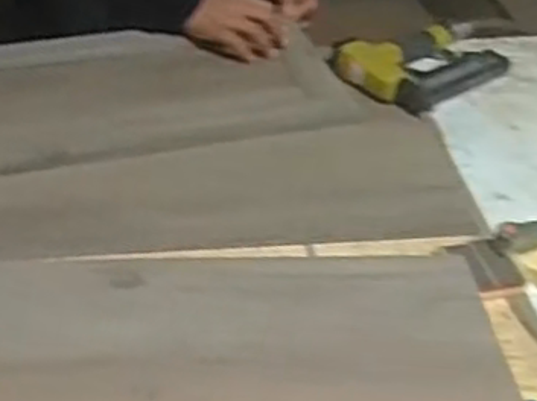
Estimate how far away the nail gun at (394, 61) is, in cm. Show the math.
Edges: (329, 57), (509, 25)
Actual size: about 22.9 cm
Size in the image = sqrt((509 - 329)^2 + (57 - 25)^2) = 183 px
Focal length: about 930 px
Distance = focal length * actual size / size in the image = 930 * 22.9 / 183 = 116.4 cm
